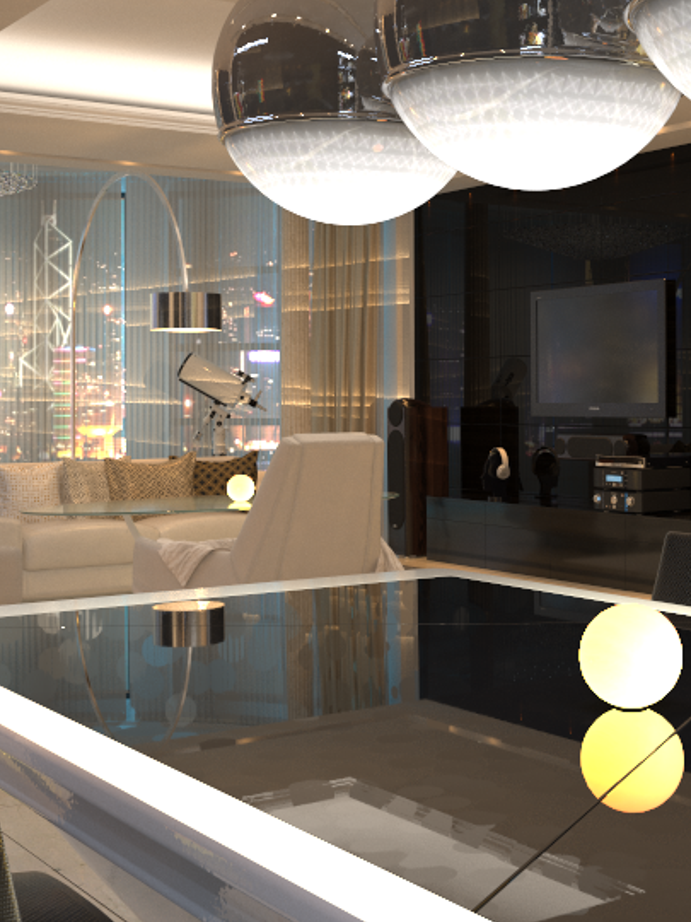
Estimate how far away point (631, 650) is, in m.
1.780
